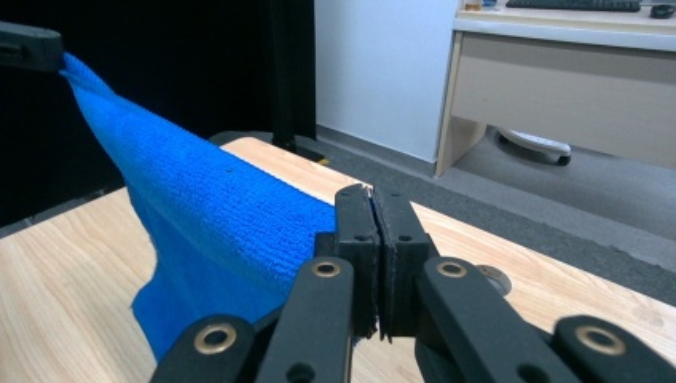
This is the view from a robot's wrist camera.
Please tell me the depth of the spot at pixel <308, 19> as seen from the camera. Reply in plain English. Looks like 1.51m.
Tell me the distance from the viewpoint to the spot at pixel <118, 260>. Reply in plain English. Roughly 0.44m.
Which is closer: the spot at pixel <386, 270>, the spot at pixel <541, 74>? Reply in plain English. The spot at pixel <386, 270>, it seems.
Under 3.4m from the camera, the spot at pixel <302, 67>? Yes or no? Yes
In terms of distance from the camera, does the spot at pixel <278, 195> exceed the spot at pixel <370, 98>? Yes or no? No
